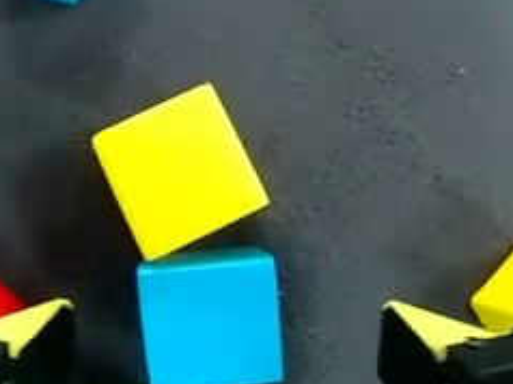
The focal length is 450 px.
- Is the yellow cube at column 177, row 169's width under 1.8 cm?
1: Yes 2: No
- 2
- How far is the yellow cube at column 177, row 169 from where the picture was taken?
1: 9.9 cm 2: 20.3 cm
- 1
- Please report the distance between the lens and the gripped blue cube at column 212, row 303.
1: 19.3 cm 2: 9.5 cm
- 2
